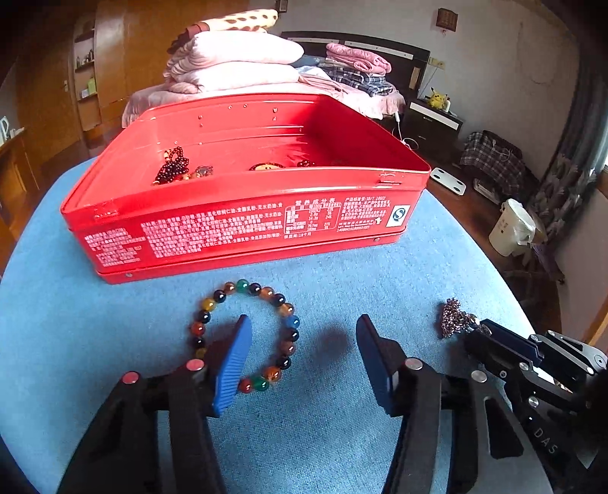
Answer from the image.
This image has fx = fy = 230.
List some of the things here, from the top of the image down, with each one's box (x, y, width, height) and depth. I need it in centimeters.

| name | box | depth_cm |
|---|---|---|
| folded pink quilt | [168, 62, 131, 32] | 77.7 |
| plaid cloth | [323, 66, 71, 30] | 126.8 |
| yellow plush toy | [428, 87, 19, 22] | 139.9 |
| red metal box | [61, 94, 369, 189] | 11.2 |
| black nightstand | [401, 100, 63, 63] | 154.3 |
| colorful beaded bracelet | [190, 279, 110, 115] | 10.4 |

